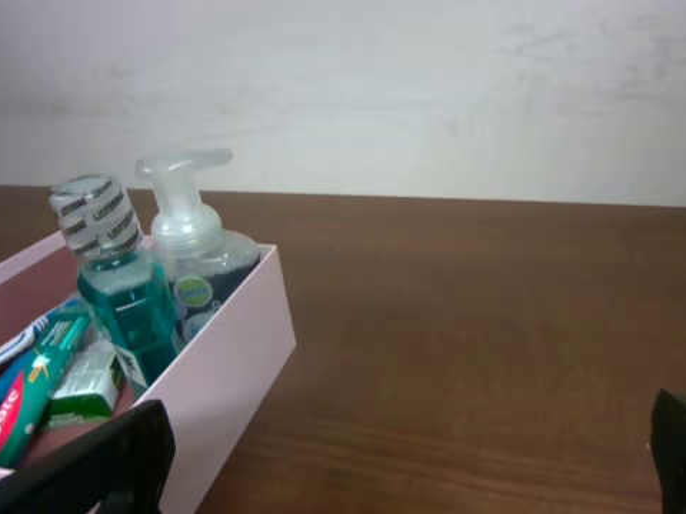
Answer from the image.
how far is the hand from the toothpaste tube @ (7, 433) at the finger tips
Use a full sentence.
From the end effector fingertips to the toothpaste tube @ (7, 433) it is 11.8 inches.
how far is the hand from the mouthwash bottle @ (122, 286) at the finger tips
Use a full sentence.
From the end effector fingertips to the mouthwash bottle @ (122, 286) it is 7.0 inches.
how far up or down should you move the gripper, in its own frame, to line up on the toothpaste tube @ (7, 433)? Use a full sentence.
In the gripper's own frame, the vertical correction needed to align with the toothpaste tube @ (7, 433) is 5.5 inches down.
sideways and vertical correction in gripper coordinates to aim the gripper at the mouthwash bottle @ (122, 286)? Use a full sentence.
The sideways and vertical offset from the gripper's axis to the mouthwash bottle @ (122, 286) is 5.0 inches left and 1.2 inches down.
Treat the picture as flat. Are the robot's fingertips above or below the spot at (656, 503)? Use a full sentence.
The robot's fingertips appear above the spot at (656, 503) in the picture.
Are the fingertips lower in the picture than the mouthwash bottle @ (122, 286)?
Yes.
